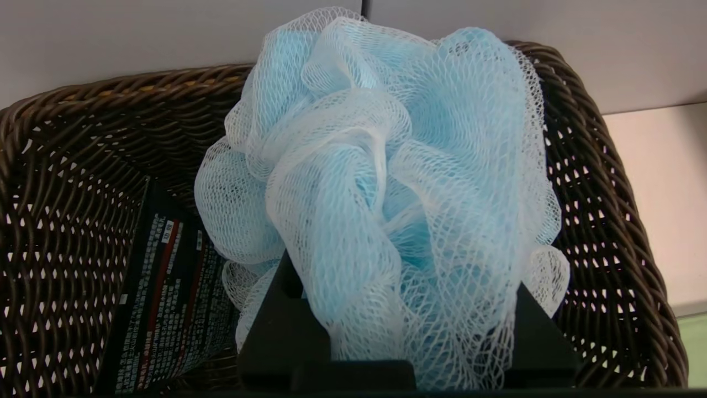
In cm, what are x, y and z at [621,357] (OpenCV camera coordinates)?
(12.9, 7.5, 16.9)

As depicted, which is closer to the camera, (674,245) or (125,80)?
(125,80)

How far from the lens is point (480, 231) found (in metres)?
0.066

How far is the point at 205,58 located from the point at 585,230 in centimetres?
21.7

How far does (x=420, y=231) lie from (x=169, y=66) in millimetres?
168

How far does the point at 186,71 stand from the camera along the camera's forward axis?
17.7cm

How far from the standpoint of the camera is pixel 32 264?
161mm

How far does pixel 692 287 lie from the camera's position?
10.54 inches

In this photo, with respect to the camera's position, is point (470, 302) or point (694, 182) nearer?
point (470, 302)

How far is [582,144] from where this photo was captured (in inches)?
7.42

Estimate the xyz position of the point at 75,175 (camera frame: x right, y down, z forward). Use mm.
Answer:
(-147, -14, 187)

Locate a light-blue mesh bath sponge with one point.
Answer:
(386, 183)

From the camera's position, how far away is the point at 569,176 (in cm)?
19.7

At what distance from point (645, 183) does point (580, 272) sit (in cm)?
16.9

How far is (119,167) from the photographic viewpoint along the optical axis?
0.684 ft

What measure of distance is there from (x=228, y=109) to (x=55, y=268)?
0.375 feet

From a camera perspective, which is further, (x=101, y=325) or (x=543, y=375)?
(x=101, y=325)

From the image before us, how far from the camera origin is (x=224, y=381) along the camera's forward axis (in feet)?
0.731
